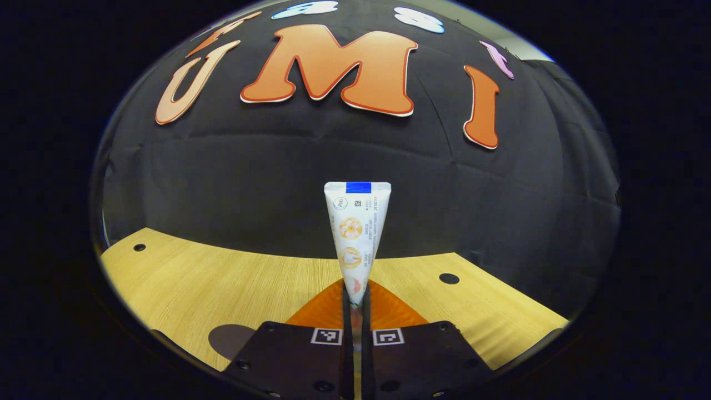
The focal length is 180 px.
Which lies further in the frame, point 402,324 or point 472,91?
point 472,91

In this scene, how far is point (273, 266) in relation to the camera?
339 millimetres

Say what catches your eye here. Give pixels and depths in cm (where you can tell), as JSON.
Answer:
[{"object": "coaster", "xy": [228, 340]}, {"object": "white toothpaste tube", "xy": [356, 233], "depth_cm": 8.7}]

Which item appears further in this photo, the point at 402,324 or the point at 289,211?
the point at 289,211

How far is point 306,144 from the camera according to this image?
1.043 feet

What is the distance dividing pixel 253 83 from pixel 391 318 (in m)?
0.463

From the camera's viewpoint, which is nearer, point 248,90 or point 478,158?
point 248,90

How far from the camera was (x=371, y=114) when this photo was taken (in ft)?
1.056

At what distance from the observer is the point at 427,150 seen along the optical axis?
1.209ft

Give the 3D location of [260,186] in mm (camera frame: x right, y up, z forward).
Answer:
(-190, 40, 323)

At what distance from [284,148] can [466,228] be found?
1.793 feet

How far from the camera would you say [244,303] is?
0.210 meters

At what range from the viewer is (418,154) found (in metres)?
0.368

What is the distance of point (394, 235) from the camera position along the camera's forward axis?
414 millimetres

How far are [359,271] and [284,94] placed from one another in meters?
0.370

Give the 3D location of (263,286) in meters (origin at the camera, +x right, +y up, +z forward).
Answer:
(-0.173, -0.177, 0.269)

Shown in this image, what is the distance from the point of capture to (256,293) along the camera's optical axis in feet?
0.804

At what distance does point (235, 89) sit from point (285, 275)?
1.546 feet
